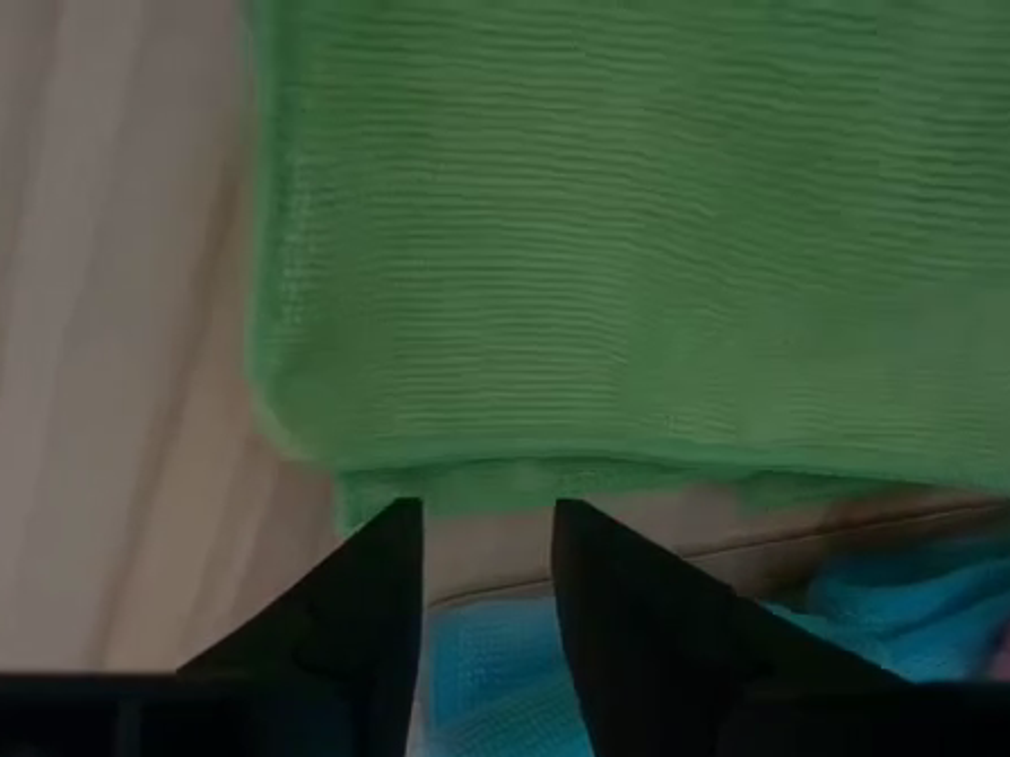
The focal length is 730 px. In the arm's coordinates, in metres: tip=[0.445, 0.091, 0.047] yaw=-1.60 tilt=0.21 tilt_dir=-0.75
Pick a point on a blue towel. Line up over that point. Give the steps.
Blue towel: at (913, 606)
Going straight down, the gripper lands at: (456, 468)
Gap right in the image ≈ 0.104 m
Gap up in the image ≈ -0.035 m
Image right, in the arm's axes = (cos(yaw), sin(yaw)) = (cos(-1.60), sin(-1.60)) = (-0.029, -1.000)
Image up, in the arm's axes = (-sin(yaw), cos(yaw)) = (1.000, -0.029)
Move = gap right × image right + gap up × image up = 0.104 × (-0.029, -1.000) + (-0.035) × (1.000, -0.029) = (-0.038, -0.103) m
Target = tip + move = (0.445, 0.091) + (-0.038, -0.103) = (0.407, -0.012) m
Length of the move = √((-0.038)² + (-0.103)²) = 0.110 m
Lined up before the move (within 0.02 m)? 0.110 ≥ 0.02, so no
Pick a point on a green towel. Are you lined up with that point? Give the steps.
Green towel: at (688, 240)
Going straight down, the gripper lands at: (456, 468)
Gap right in the image ≈ 0.043 m
Gap up in the image ≈ 0.045 m
Image right, in the arm's axes = (cos(yaw), sin(yaw)) = (cos(-1.60), sin(-1.60)) = (-0.029, -1.000)
Image up, in the arm's axes = (-sin(yaw), cos(yaw)) = (1.000, -0.029)
Move = gap right × image right + gap up × image up = 0.043 × (-0.029, -1.000) + 0.045 × (1.000, -0.029) = (0.044, -0.044) m
Target = tip + move = (0.445, 0.091) + (0.044, -0.044) = (0.489, 0.047) m
Length of the move = √(0.044² + (-0.044)²) = 0.062 m
Lined up (within 0.02 m)? 0.062 ≥ 0.02, so no
